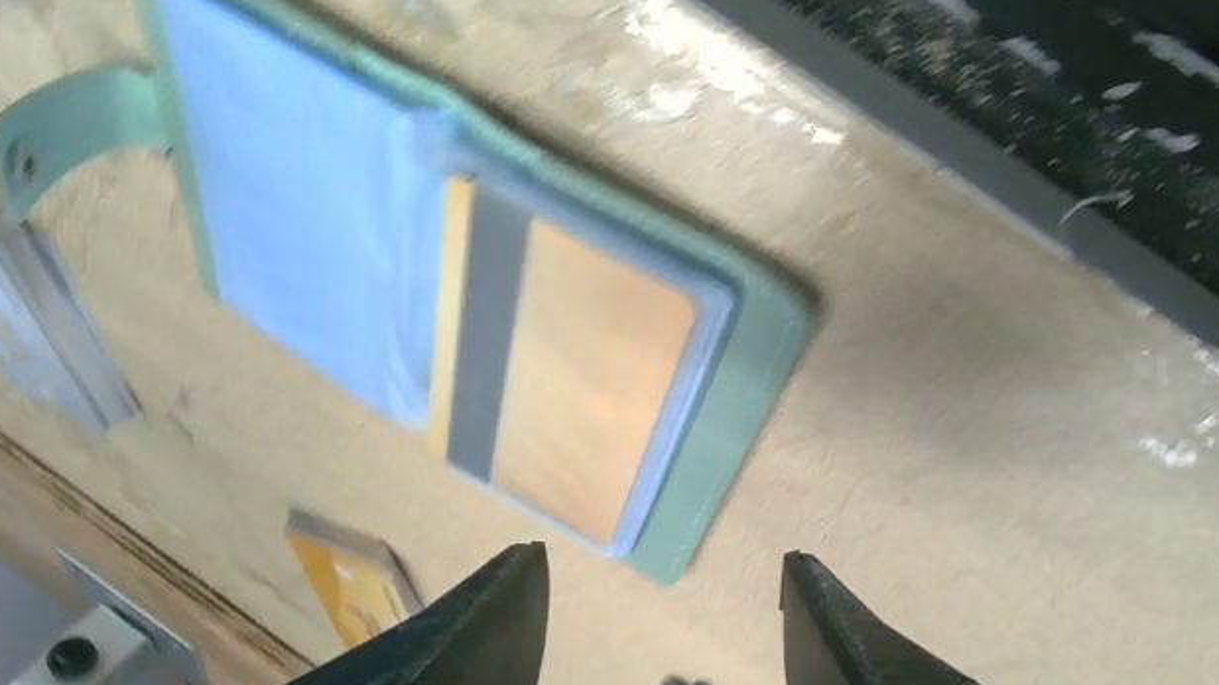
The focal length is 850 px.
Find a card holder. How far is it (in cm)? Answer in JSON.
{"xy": [333, 207], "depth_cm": 18.5}
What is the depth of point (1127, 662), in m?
0.17
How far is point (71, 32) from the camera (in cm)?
20.2
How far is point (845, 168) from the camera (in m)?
0.13
